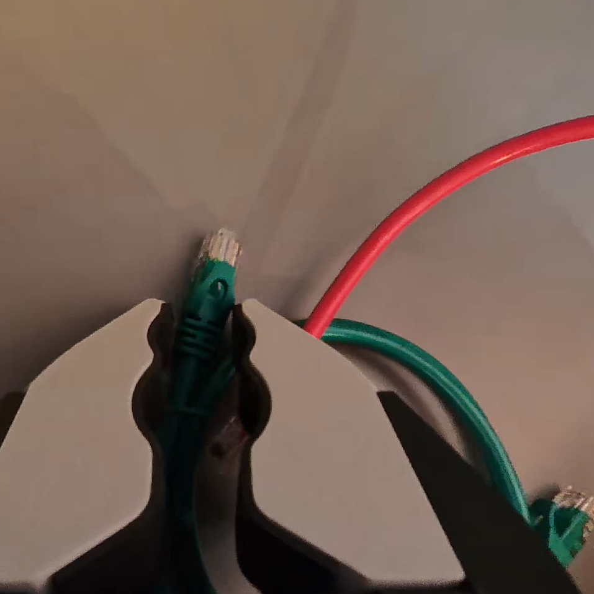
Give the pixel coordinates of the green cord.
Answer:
(203,341)

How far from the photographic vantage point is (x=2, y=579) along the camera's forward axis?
5.5 centimetres

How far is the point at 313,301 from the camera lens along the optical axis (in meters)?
0.164

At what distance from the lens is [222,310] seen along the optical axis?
0.140 m

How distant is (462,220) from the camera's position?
0.196m

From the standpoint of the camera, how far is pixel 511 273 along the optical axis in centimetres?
19.9

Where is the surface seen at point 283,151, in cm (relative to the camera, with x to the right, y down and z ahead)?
(-0.6, -4.7, 17.2)

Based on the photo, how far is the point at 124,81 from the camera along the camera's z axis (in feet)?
0.508

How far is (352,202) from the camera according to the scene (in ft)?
0.586

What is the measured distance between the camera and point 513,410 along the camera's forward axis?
0.185m

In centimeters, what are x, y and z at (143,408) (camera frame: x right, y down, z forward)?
(-3.1, 2.2, 9.3)
